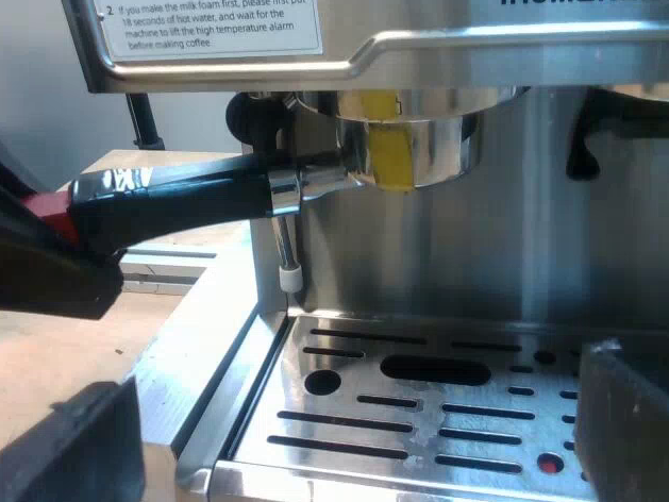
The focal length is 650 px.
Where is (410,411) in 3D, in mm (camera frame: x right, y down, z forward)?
(36, 77, 310)

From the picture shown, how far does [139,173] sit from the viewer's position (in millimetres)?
256

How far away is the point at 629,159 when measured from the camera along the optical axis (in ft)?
0.979

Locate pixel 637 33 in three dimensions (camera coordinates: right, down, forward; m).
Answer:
(0.079, -0.057, 0.171)

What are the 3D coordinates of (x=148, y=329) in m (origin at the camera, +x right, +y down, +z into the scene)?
(-0.137, 0.058, 0.483)

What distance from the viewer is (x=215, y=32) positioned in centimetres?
19.8

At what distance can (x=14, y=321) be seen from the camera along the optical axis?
1.669 ft

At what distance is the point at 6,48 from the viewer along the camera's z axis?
1188mm

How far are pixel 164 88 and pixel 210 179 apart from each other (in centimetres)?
4.8

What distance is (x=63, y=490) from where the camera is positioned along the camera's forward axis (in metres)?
0.079

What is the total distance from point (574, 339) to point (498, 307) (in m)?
0.042

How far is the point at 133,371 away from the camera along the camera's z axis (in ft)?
1.199

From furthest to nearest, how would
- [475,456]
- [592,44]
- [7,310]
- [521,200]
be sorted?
1. [521,200]
2. [475,456]
3. [7,310]
4. [592,44]

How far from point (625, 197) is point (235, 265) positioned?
255 millimetres

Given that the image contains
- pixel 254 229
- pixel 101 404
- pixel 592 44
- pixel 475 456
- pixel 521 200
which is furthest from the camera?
pixel 254 229

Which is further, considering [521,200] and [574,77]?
[521,200]

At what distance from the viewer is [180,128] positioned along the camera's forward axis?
1.109 meters

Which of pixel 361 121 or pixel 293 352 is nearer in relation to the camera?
pixel 361 121

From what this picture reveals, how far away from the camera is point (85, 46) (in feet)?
0.690

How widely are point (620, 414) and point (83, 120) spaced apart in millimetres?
1276

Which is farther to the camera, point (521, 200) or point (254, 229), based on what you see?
point (254, 229)

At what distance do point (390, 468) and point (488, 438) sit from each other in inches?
1.84

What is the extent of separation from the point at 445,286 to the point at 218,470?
0.500 ft
